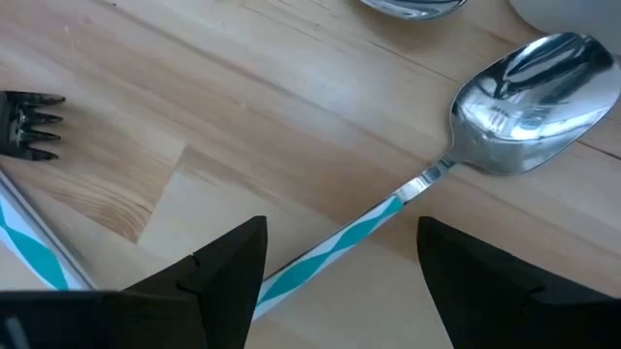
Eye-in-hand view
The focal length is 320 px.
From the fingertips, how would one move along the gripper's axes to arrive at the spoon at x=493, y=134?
right by 4.6cm, up by 3.2cm, forward by 0.3cm
